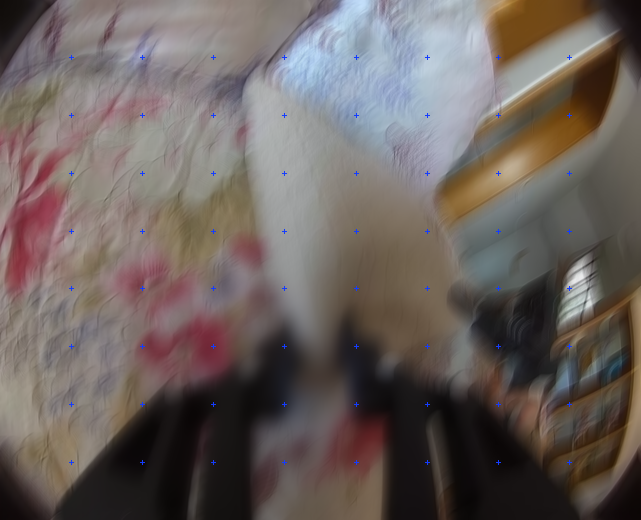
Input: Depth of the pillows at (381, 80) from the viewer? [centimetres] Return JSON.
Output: {"answer_cm": 21.9}
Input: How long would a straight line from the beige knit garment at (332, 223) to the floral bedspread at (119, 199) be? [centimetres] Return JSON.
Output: {"answer_cm": 11.0}
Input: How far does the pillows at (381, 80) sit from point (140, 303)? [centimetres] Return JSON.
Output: {"answer_cm": 30.1}
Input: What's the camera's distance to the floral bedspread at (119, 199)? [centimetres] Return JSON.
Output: {"answer_cm": 9.0}
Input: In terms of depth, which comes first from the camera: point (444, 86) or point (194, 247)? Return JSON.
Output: {"answer": "point (194, 247)"}
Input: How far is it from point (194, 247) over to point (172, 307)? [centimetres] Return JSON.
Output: {"answer_cm": 3.6}
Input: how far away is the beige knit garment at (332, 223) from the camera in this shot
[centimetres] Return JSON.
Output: {"answer_cm": 11.7}
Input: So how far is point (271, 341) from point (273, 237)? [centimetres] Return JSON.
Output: {"answer_cm": 5.1}
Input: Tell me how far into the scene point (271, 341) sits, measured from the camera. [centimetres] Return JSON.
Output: {"answer_cm": 9.6}
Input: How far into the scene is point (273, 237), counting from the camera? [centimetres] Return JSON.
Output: {"answer_cm": 12.1}
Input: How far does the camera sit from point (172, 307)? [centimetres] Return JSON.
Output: {"answer_cm": 9.4}
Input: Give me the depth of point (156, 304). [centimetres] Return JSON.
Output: {"answer_cm": 8.9}
